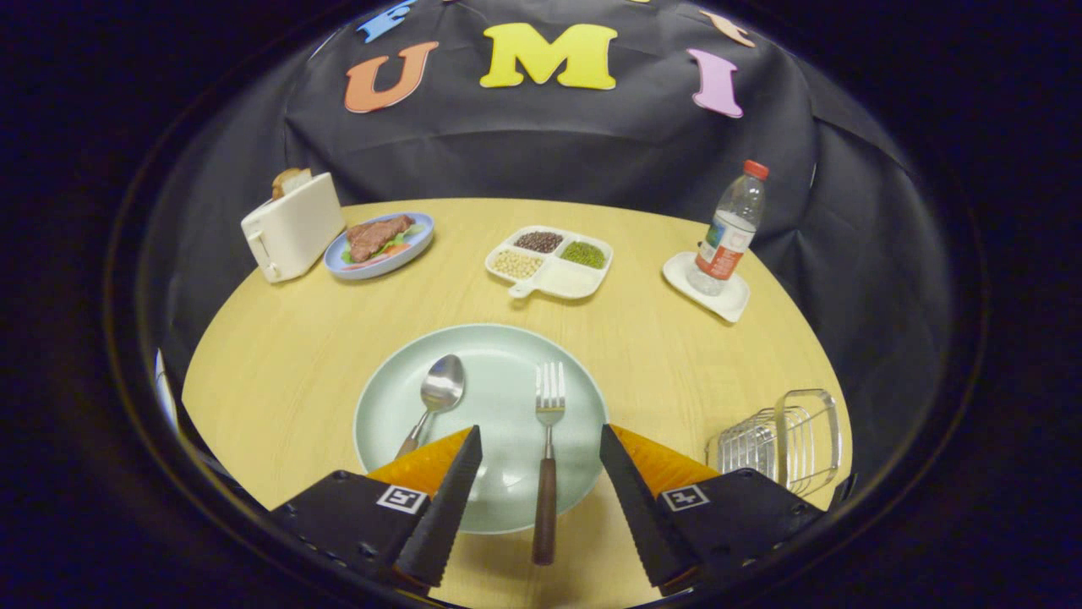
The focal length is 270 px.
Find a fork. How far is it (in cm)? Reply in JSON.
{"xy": [548, 461], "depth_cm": 16.9}
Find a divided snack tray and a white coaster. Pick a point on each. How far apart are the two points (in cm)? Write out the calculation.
Divided snack tray: pixel (549, 260), depth ≈ 36.8 cm
White coaster: pixel (708, 289), depth ≈ 34.4 cm
Difference across the image ≈ 23.3 cm
Depth difference = 36.8 - 34.4 = 2.4 cm
Straight-line distance = √(difference across the image² + depth difference²) = √(23.3² + 2.4²) = 23.4 cm
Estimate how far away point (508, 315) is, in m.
0.303
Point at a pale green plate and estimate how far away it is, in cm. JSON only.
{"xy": [499, 355], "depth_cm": 24.9}
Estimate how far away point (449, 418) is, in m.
0.198
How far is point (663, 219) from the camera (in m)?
0.573
